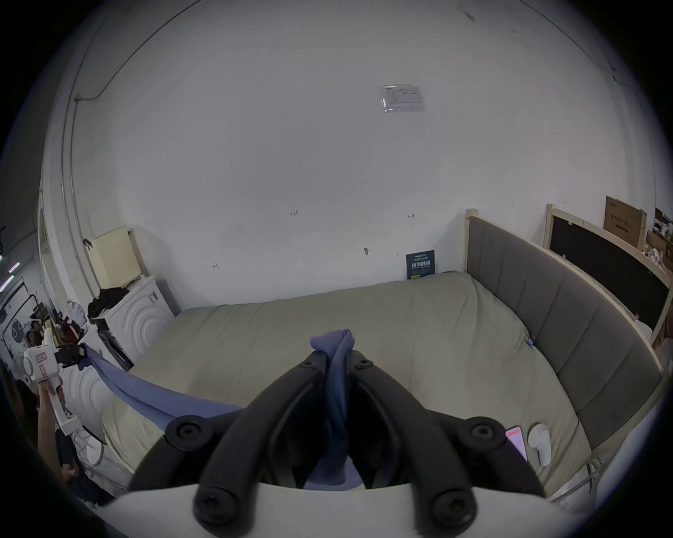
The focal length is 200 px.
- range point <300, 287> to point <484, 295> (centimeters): 100.4
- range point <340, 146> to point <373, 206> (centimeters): 35.1
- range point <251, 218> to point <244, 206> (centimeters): 7.8
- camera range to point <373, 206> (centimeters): 98.5
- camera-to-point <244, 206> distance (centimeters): 101.0
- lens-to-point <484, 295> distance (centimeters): 72.1
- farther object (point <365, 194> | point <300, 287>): point <300, 287>
